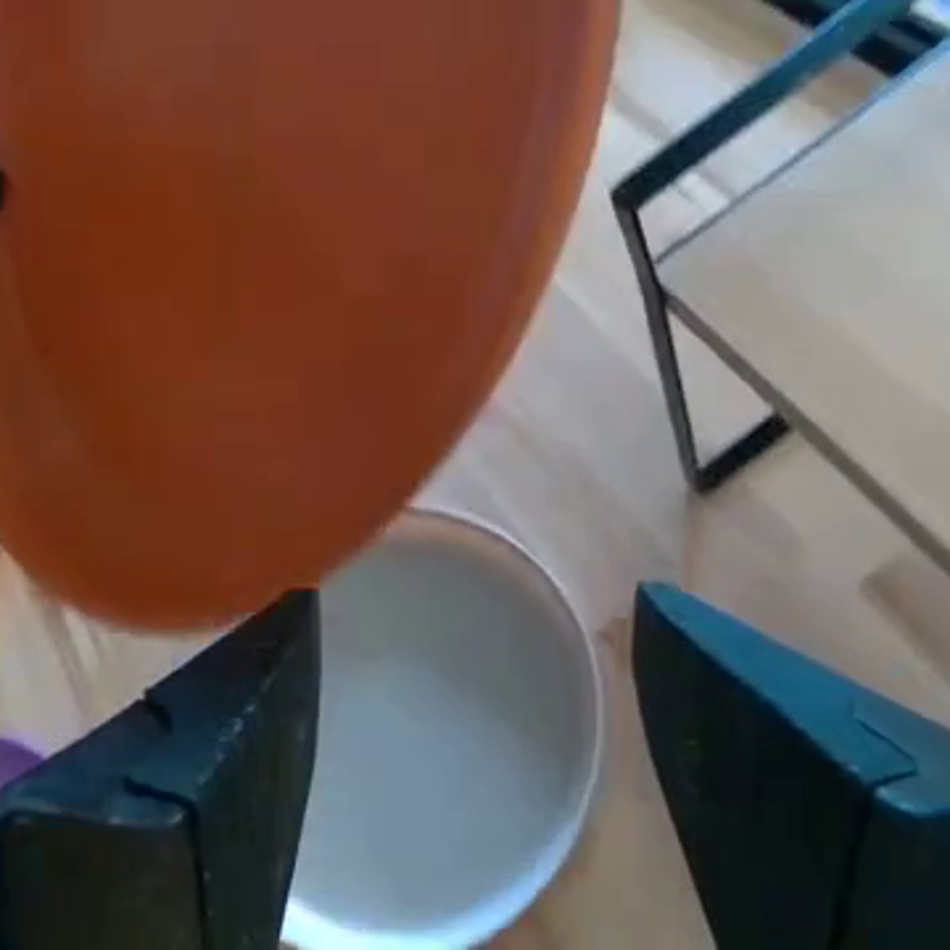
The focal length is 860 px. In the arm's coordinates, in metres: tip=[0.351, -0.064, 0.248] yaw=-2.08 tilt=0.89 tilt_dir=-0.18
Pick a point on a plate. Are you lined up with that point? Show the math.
Plate: at (252, 265)
Where the gripper would land if lowered vertically: (680, 810)
Offset right in the image ~ -0.050 m
Offset up in the image ~ 0.085 m
Image right, in the arm's axes = (cos(yaw), sin(yaw)) = (cos(-2.08), sin(-2.08)) = (-0.487, -0.873)
Image up, in the arm's axes = (-sin(yaw), cos(yaw)) = (0.873, -0.487)
Move = offset right * image right + offset up * image up = -0.050 * (-0.487, -0.873) + 0.085 * (0.873, -0.487) = (0.099, 0.002) m
Target = tip + move = (0.351, -0.064) + (0.099, 0.002) = (0.450, -0.062) m
Distance to move = sqrt(0.099**2 + 0.002**2) = 0.099 m
Lined up (within 0.02 m)? 0.099 >= 0.02, so no
